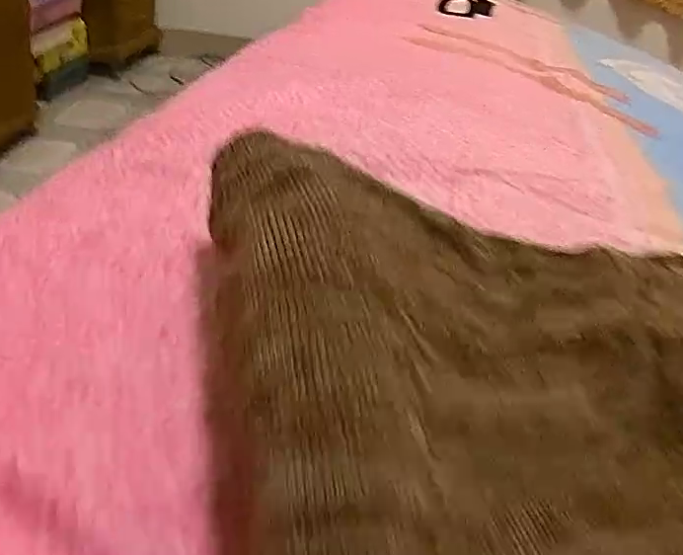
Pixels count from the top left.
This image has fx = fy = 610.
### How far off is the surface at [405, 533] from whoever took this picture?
10.9 cm.

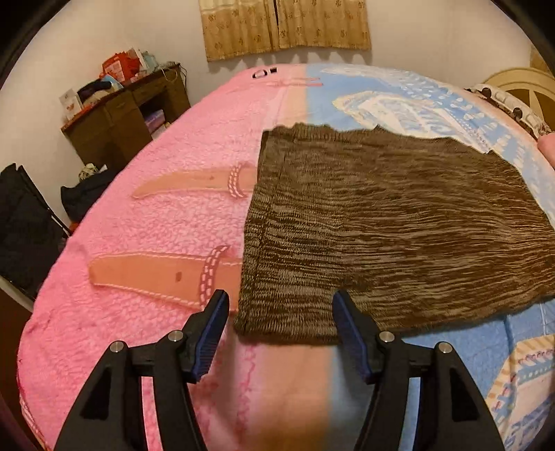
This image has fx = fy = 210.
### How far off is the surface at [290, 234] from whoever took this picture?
14.0 cm.

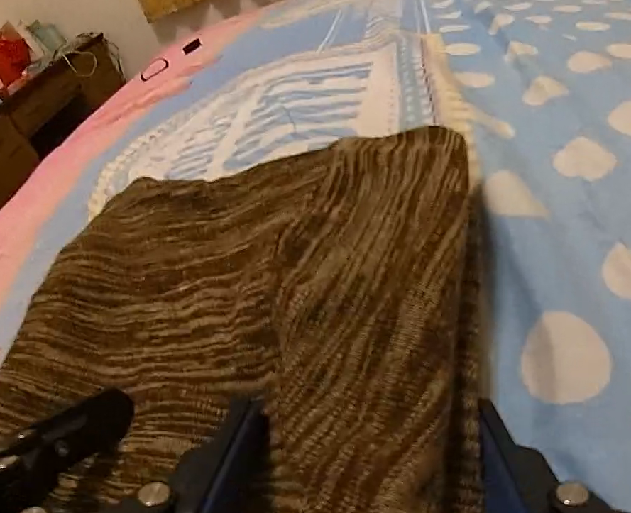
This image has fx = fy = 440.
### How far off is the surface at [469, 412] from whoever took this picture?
10.3 cm.

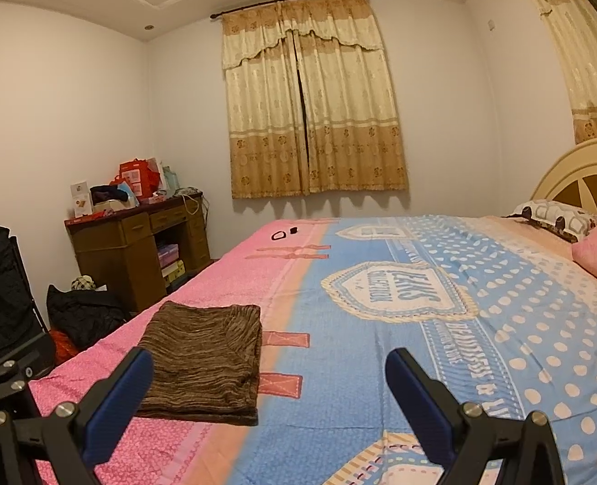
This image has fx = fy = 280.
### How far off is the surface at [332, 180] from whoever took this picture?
232.0 cm.

